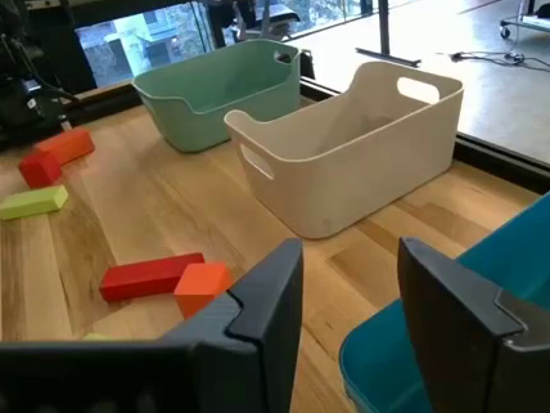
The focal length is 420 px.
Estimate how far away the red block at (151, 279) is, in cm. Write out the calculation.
Real size ~ 2.5 cm
Endpoints: (149, 262), (154, 293)
Size in the image = sqrt((154 - 149)**2 + (293 - 262)**2) = 31 px
Distance = focal length * real size / size in the image = 420 * 2.5 / 31 = 33.9 cm
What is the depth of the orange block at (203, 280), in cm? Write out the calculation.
Real size ~ 3.8 cm
Endpoints: (178, 300), (224, 264)
Size in the image = sqrt((224 - 178)**2 + (300 - 264)**2) = 58 px
Distance = focal length * real size / size in the image = 420 * 3.8 / 58 = 27.5 cm
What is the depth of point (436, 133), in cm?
36.8
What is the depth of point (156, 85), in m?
0.574
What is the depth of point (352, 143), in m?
0.310
